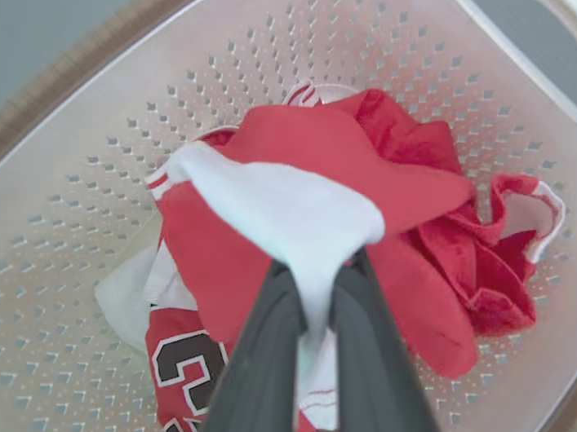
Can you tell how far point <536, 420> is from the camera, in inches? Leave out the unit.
5.4
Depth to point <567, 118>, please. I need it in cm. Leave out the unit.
13.8
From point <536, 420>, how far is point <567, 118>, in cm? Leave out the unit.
11.1
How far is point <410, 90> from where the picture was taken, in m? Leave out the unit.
0.188
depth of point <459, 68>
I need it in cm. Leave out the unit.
16.2
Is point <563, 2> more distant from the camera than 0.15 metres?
no
